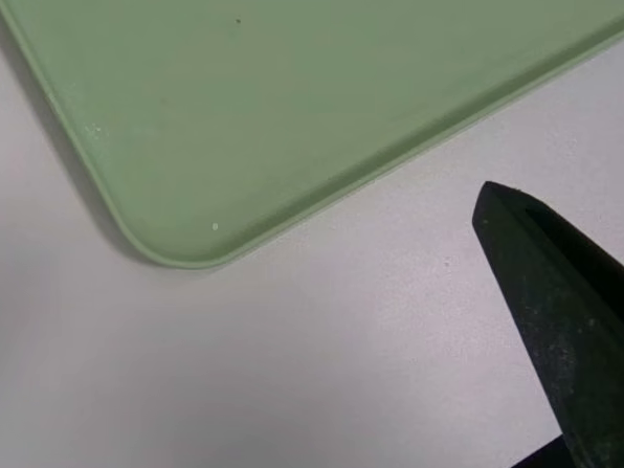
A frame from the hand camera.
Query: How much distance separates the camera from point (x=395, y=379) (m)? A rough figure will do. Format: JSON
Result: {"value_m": 0.31}
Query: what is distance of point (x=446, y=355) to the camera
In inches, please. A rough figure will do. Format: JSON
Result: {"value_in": 12}
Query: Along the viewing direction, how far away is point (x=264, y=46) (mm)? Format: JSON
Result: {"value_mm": 295}
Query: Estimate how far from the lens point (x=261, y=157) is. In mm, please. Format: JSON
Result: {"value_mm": 292}
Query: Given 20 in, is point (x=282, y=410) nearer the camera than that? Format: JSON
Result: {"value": true}
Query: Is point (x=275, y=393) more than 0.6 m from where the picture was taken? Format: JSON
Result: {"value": false}
